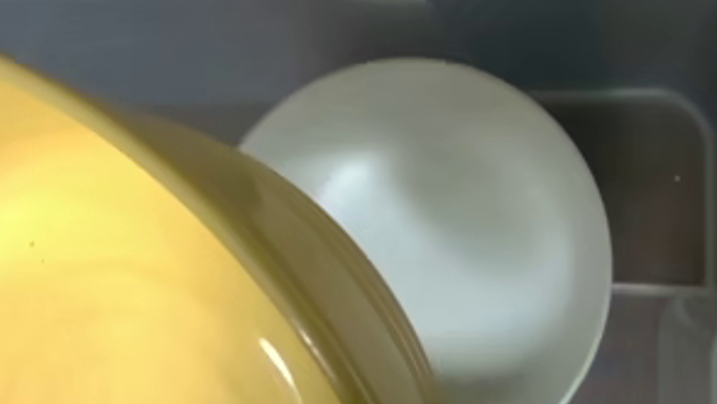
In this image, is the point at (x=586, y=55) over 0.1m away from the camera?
Yep
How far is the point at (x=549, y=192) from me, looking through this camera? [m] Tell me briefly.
Somewhere near 0.206m.
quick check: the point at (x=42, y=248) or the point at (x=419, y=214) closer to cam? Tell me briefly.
The closer one is the point at (x=42, y=248).
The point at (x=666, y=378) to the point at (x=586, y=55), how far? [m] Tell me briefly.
I get 0.109m.
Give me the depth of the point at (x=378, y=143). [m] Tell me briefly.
The camera is 0.221m from the point at (x=378, y=143).
